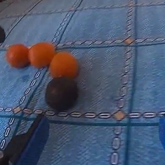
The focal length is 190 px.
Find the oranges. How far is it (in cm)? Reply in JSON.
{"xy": [41, 53], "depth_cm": 25.8}
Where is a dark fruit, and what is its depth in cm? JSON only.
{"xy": [61, 93], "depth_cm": 19.9}
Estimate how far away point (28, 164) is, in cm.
7.4
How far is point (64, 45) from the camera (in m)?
0.298
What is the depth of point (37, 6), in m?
0.441
